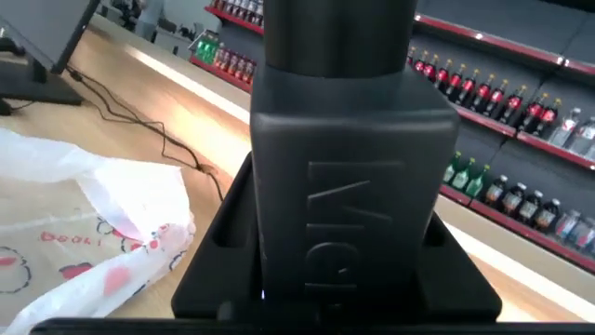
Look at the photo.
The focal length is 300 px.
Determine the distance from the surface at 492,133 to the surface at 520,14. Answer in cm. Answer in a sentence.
The real-world distance between the surface at 492,133 and the surface at 520,14 is approximately 81.2 cm.
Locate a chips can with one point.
This photo doesn't show any chips can.
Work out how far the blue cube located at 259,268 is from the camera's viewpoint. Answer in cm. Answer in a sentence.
No blue cube in view, so I can't say.
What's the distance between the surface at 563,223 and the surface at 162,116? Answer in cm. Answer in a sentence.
Taking depth into account, the surface at 563,223 and the surface at 162,116 are 177.5 cm apart.
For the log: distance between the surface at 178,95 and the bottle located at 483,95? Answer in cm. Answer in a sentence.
In the real scene, the surface at 178,95 and the bottle located at 483,95 are separated by 191.0 cm, point to point.
